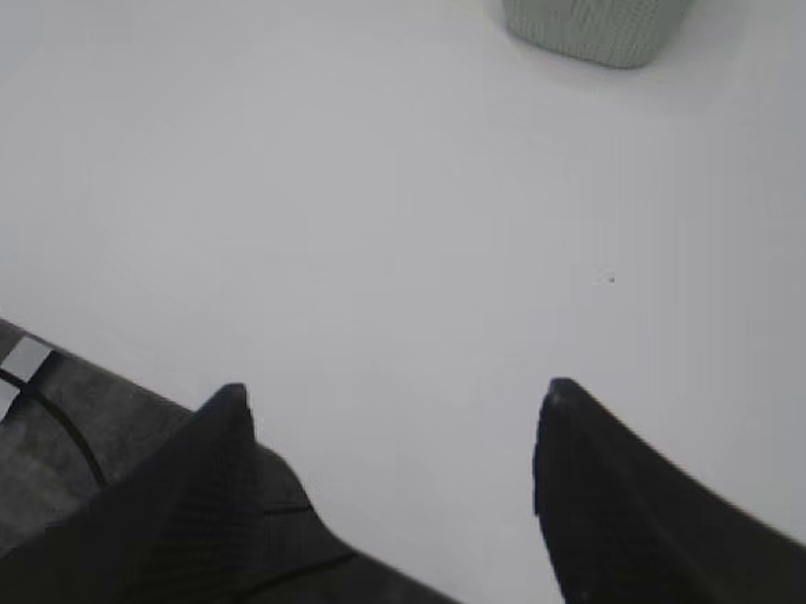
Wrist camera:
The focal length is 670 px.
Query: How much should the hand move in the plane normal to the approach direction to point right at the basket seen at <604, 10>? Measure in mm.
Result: It's 153 millimetres to the right and 37 millimetres up in the gripper's frame.
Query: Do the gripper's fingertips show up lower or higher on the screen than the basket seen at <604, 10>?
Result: The gripper's fingertips are lower in the camera image.
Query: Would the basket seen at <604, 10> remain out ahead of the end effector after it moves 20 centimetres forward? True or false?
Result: True
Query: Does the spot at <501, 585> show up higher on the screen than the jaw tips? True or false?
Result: False.
